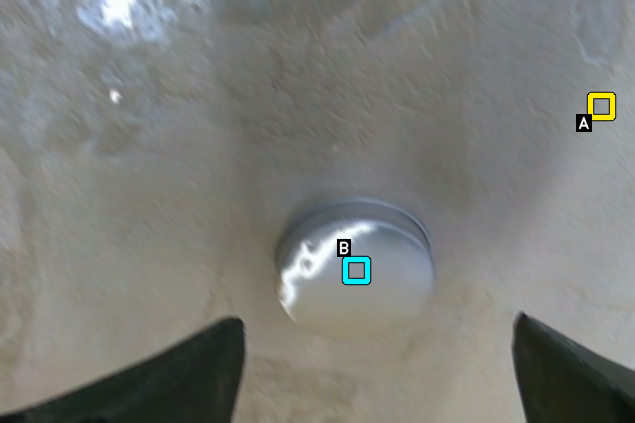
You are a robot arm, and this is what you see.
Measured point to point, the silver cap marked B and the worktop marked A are 8.9 centimetres apart.
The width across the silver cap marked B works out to 5.1 centimetres.
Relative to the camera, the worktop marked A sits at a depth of 14.5 centimetres.
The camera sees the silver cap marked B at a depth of 16.5 centimetres.
